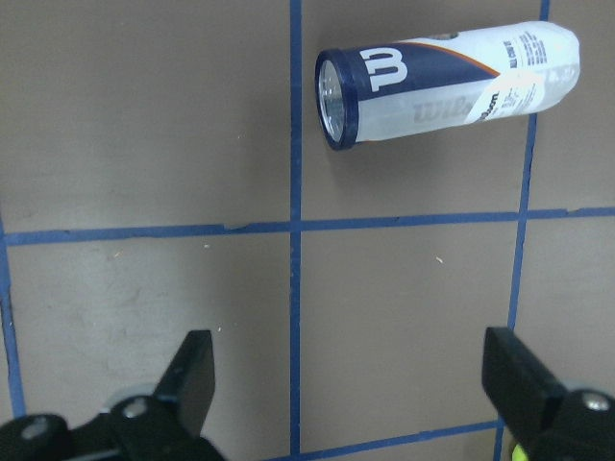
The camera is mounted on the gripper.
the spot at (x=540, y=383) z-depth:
4.3 inches
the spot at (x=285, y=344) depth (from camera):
14.9 inches
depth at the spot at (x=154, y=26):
12.4 inches
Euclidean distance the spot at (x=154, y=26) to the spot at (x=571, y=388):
20.6 inches
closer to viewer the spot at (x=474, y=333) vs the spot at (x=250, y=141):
the spot at (x=250, y=141)
